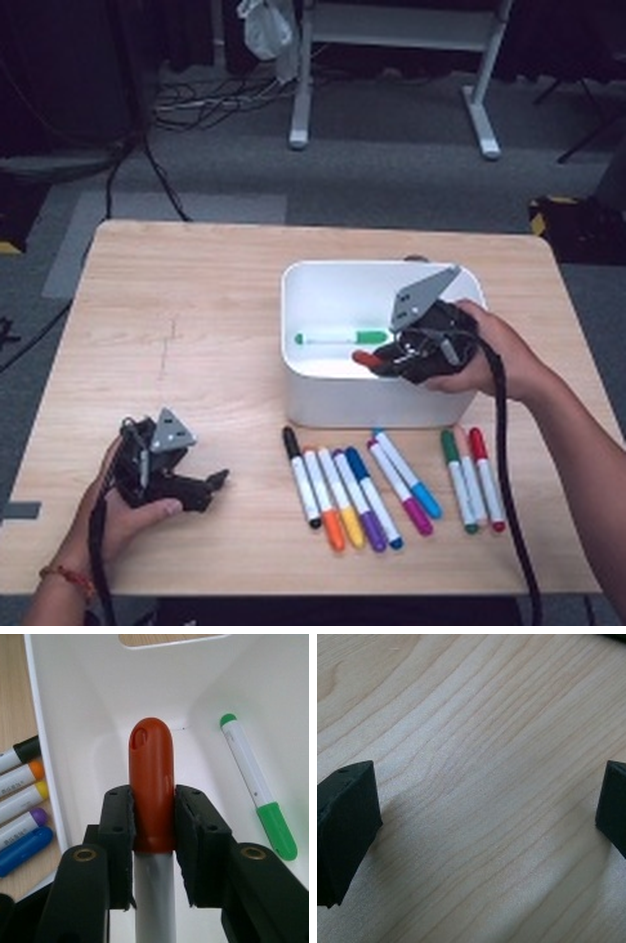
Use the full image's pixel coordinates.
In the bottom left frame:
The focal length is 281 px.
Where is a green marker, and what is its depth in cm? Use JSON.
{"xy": [258, 785], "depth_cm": 23.1}
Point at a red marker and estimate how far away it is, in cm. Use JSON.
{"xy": [151, 785], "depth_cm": 9.9}
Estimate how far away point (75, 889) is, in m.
0.06
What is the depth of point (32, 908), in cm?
6.2
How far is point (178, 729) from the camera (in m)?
0.25
